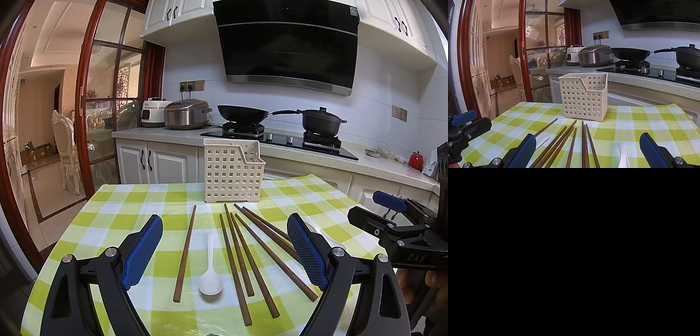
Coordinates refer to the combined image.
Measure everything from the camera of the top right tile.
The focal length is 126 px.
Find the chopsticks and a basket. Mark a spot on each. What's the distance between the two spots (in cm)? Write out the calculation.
Chopsticks: at (568, 159), depth ≈ 25.3 cm
Basket: at (583, 98), depth ≈ 39.2 cm
Gap in the image plane ≈ 13.9 cm
Depth gap = 39.2 − 25.3 = 13.9 cm
Distance = √(gap in the image plane² + depth gap²) = √(13.9² + 13.9²) = 19.7 cm
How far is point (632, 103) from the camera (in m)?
0.67
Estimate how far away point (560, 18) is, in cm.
147.6
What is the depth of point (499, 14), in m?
2.69
